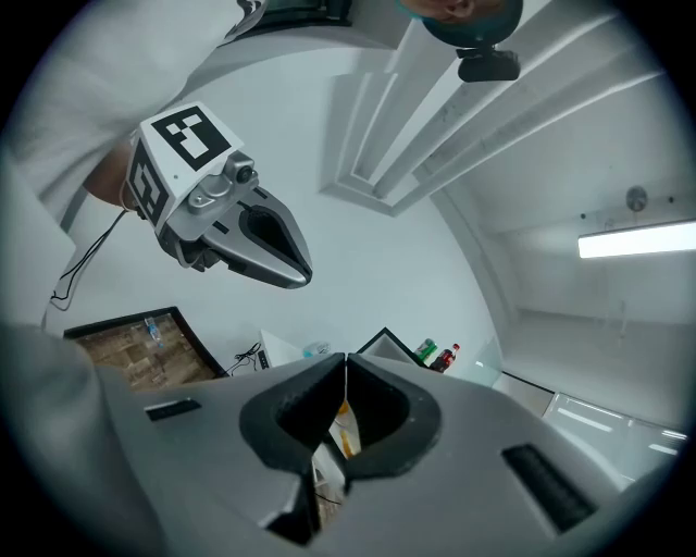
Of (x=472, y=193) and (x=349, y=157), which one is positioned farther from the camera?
(x=472, y=193)

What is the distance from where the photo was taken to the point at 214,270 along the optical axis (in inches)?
40.00

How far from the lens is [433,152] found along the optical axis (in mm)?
1604

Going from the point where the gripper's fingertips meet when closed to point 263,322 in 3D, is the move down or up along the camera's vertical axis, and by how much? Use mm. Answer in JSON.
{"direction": "down", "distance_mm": 288}

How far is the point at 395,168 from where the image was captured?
980mm

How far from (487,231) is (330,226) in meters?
2.152

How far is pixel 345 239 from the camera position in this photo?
1.239 meters

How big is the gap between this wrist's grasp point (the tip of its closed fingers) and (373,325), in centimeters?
124.0

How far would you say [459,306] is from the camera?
5.030 feet

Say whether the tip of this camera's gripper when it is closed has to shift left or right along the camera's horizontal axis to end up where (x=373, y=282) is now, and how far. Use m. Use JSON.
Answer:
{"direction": "right", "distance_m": 0.206}

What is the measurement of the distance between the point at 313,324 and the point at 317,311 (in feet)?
0.331

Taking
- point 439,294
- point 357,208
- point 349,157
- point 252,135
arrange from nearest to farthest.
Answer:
point 252,135 < point 349,157 < point 357,208 < point 439,294

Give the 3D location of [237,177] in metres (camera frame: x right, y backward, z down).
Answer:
(-0.097, -0.115, -0.085)

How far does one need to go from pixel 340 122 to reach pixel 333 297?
1123mm

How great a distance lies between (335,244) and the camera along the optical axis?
1219mm

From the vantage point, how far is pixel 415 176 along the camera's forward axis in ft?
5.041

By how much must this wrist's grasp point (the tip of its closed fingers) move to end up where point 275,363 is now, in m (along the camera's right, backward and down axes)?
(-0.308, -0.522, 0.331)

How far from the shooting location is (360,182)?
1.294 metres

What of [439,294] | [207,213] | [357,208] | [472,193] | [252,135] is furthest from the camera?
[472,193]

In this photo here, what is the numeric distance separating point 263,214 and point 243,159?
0.194 feet

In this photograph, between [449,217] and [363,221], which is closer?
[363,221]

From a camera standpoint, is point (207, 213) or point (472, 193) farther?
point (472, 193)

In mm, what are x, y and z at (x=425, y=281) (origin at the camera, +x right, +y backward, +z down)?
(706, -1416, 53)

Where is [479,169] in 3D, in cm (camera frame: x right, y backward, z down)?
(151.9, -141.0, -123.6)

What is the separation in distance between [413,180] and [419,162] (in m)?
0.701

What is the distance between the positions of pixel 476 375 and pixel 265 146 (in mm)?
3037

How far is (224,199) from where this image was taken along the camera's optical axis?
114 mm
